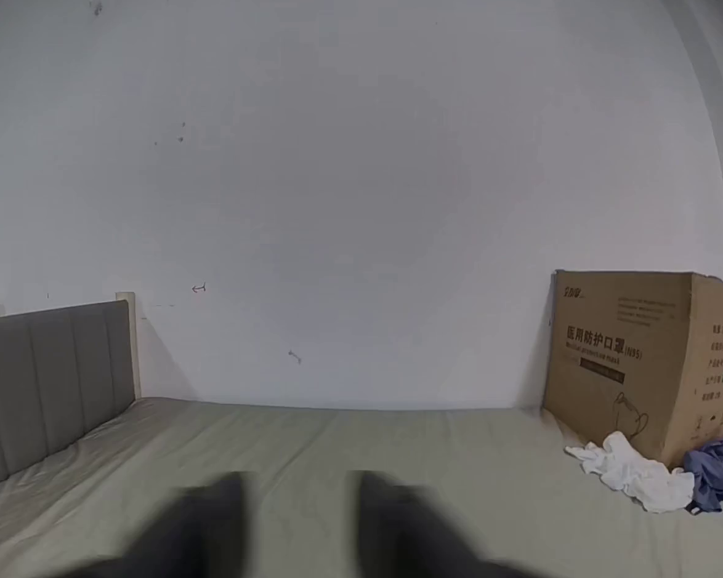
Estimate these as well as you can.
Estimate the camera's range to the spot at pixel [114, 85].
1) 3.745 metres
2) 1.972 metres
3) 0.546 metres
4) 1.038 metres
4)

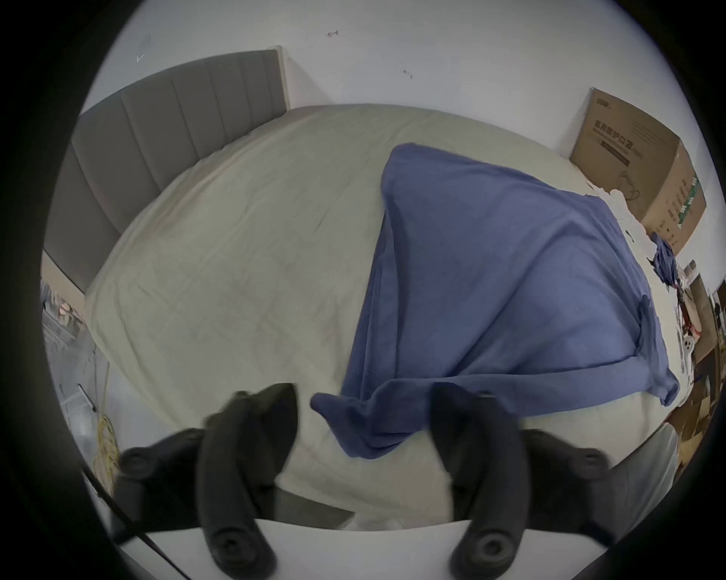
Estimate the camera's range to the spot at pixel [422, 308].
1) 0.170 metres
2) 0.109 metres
1)

